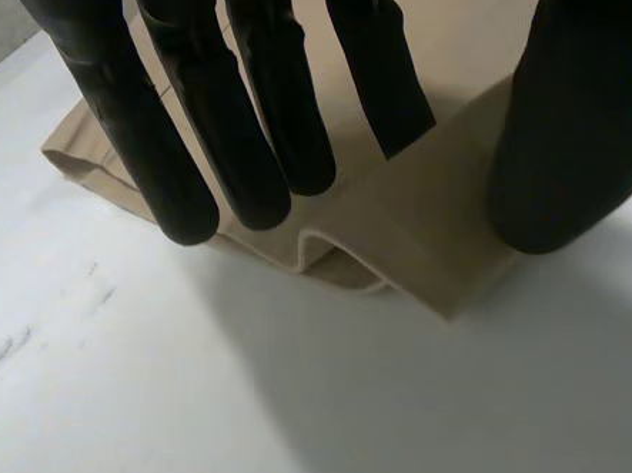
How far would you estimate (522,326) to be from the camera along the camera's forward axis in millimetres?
116

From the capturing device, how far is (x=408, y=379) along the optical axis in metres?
0.121

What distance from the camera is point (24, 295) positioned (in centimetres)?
23.6

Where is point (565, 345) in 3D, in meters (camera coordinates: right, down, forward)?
(0.050, 0.022, 0.110)

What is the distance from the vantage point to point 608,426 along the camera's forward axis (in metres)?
0.097

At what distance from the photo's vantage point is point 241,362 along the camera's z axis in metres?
0.149

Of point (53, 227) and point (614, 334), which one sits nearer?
point (614, 334)

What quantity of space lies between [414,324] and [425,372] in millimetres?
13

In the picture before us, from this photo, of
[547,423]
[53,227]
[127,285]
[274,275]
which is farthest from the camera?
[53,227]

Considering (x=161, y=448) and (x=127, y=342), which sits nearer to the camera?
(x=161, y=448)

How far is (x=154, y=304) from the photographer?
18.6 centimetres

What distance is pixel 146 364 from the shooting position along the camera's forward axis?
0.551 feet

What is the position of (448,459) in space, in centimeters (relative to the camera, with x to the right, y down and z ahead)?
(2.6, 4.3, 10.6)

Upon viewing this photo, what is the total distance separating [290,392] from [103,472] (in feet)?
0.185

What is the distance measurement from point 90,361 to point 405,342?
11.0 cm

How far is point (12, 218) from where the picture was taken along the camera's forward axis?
30.1 cm

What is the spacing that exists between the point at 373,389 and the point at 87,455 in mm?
85

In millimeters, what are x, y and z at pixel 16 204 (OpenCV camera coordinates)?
(-162, -17, 310)

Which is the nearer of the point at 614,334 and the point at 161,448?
the point at 614,334

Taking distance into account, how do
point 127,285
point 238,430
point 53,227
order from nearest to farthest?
point 238,430 < point 127,285 < point 53,227

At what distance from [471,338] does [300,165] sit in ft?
0.199

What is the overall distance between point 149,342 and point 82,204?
0.394 ft

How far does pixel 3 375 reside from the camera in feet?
0.666
